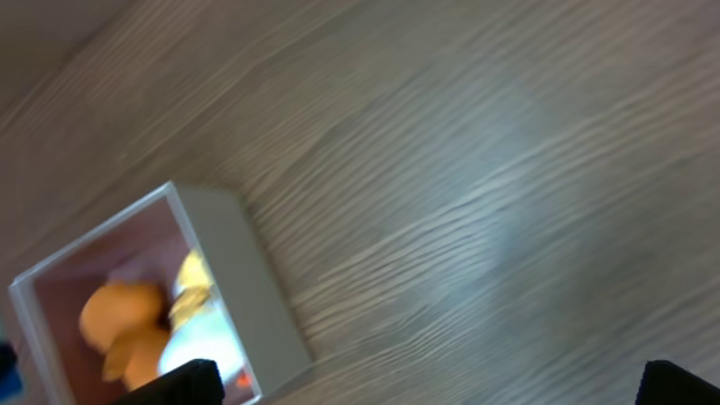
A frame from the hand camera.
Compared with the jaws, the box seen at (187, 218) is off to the left.
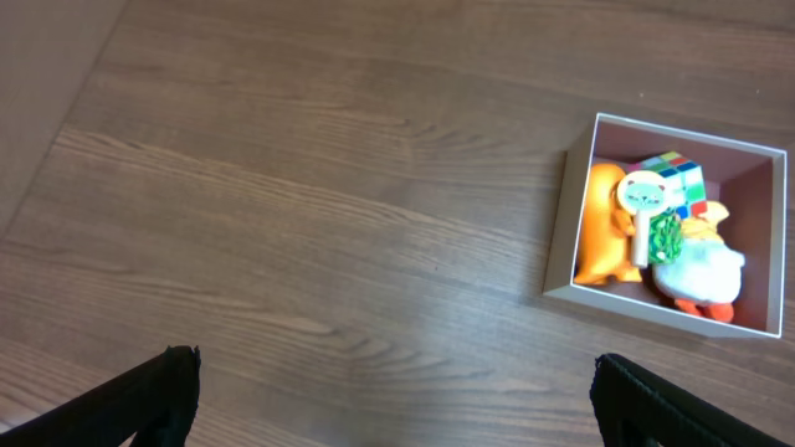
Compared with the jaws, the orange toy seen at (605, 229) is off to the right.
